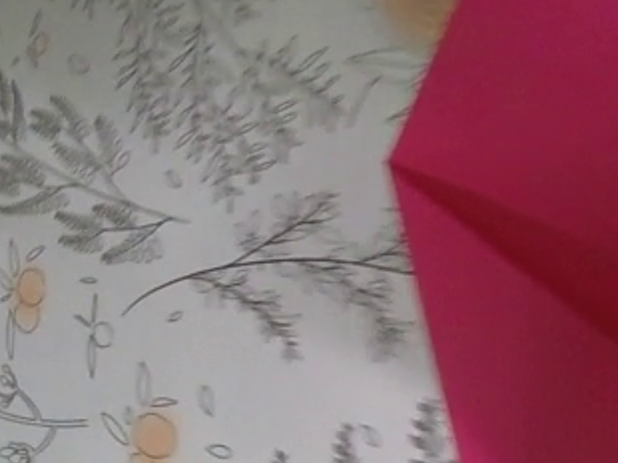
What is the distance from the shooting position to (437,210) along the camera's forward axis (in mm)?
162

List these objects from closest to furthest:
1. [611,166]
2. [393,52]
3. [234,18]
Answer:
[611,166]
[393,52]
[234,18]

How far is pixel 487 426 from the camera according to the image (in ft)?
0.49

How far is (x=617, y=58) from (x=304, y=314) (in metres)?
0.08

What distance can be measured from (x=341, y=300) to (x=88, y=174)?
0.08m

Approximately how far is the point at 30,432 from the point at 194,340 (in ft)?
0.20

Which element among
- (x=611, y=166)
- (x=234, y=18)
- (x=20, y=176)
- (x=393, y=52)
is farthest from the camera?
(x=20, y=176)

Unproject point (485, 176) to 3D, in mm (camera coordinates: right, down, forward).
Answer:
(36, -11, 157)

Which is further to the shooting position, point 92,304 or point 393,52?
point 92,304

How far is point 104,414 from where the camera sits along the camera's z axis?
0.20 meters

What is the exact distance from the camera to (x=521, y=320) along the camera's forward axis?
0.15 m

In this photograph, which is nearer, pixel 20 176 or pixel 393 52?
pixel 393 52

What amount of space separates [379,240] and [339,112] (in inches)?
1.20

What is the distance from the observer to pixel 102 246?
0.20 meters

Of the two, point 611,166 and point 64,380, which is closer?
point 611,166

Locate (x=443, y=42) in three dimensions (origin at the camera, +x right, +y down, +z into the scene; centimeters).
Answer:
(2.8, -3.9, 16.6)

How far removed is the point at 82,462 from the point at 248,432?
0.05m

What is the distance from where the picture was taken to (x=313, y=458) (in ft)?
0.55

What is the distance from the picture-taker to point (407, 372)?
0.525 feet

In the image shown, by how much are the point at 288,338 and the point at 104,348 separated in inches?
2.15

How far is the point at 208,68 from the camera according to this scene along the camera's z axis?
0.640 ft

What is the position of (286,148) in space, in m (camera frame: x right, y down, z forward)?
(-0.005, -0.019, 0.181)

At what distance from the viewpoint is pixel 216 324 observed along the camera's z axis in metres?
0.18
